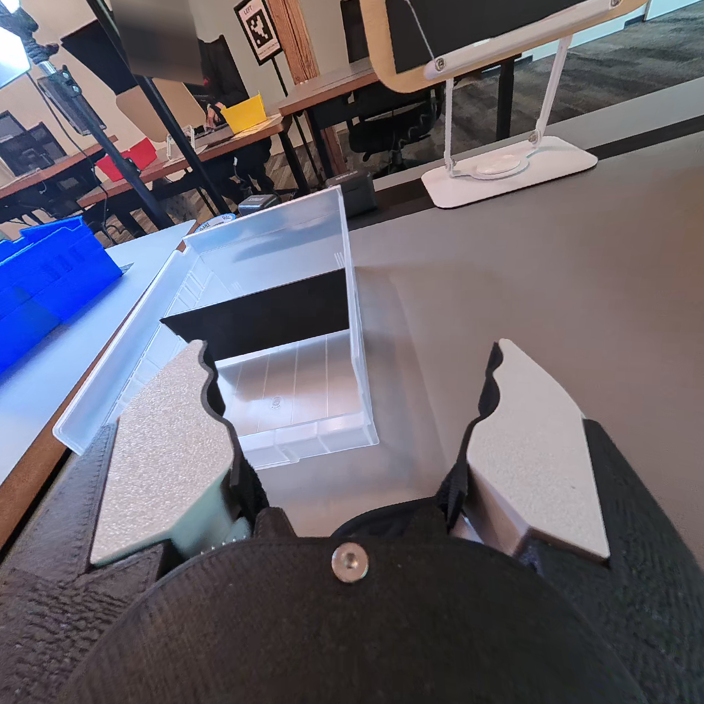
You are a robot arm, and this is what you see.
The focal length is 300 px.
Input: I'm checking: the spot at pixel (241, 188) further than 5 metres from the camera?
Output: nope
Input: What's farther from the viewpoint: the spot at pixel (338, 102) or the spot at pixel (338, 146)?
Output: the spot at pixel (338, 146)
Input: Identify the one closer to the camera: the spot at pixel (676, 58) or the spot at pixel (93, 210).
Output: the spot at pixel (93, 210)
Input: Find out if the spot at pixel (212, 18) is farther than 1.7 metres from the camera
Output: yep
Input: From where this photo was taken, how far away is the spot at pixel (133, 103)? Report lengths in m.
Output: 1.42 metres
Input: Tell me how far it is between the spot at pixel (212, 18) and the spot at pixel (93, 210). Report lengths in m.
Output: 4.02 metres
